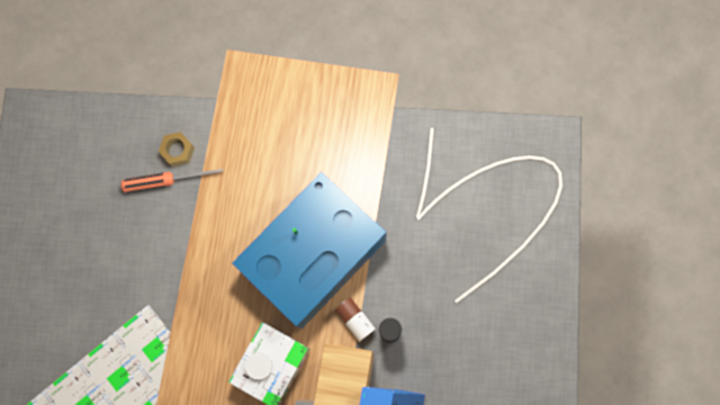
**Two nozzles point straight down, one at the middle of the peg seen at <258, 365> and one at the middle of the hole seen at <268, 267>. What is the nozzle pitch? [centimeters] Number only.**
11.7

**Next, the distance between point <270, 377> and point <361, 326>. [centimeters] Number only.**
12.7

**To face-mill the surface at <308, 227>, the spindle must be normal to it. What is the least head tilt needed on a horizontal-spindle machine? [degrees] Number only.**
90

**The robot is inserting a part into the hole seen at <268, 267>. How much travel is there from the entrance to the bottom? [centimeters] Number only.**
0.5

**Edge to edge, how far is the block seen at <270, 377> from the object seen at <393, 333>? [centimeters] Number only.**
8.9

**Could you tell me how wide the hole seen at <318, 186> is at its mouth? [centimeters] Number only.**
1.1

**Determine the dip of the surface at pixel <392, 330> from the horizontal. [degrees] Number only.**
0

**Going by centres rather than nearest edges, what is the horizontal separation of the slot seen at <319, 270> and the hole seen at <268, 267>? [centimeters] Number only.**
6.1

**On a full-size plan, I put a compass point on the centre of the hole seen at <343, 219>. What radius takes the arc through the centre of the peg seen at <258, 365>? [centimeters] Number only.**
20.2

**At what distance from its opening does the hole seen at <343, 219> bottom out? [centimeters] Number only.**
0.8

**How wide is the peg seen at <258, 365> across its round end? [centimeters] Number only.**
3.2

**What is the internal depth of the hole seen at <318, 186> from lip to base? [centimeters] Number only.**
1.2

